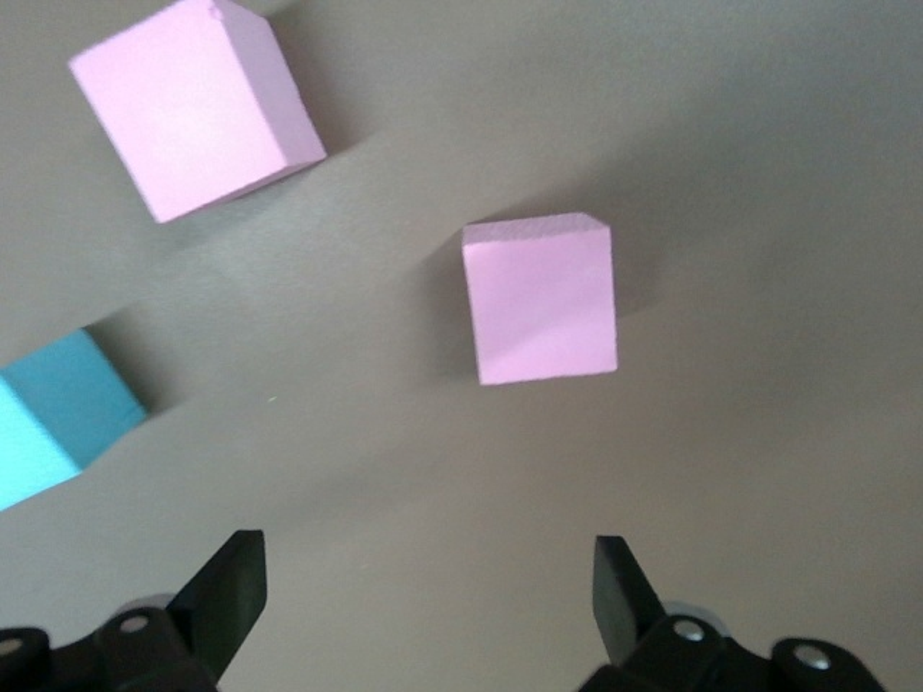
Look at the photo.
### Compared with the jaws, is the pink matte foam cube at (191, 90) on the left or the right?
left

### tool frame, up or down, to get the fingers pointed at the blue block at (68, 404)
up

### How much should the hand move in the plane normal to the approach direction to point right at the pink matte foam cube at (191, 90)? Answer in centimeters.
9.2 to the left, 15.5 up

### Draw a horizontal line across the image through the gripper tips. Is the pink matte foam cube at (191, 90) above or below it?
above

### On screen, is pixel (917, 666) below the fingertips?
yes

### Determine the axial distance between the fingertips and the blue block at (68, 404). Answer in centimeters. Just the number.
11.2

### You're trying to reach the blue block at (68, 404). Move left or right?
left

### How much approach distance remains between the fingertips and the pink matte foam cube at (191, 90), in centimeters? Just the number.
5.5

